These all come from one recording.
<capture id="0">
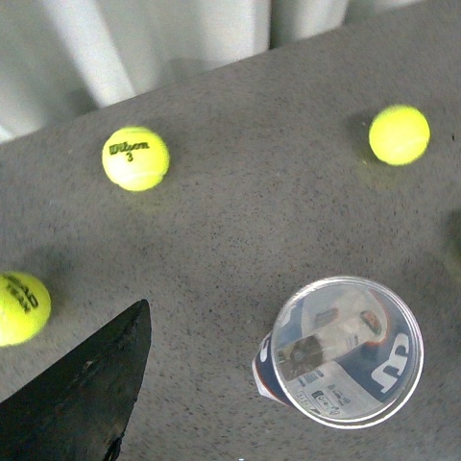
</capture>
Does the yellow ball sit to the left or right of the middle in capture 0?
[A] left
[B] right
A
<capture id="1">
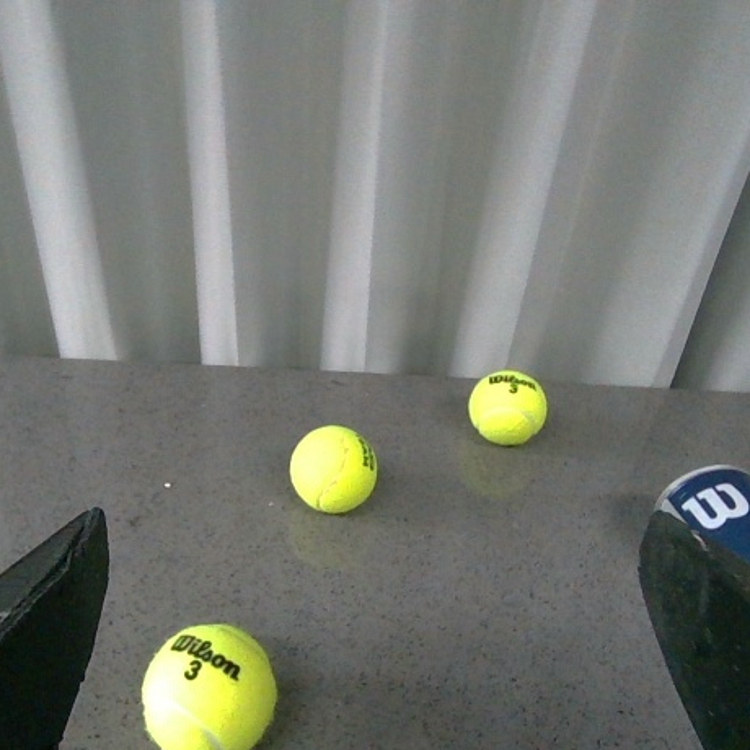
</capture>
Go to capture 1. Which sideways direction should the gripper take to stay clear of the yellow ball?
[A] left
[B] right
B
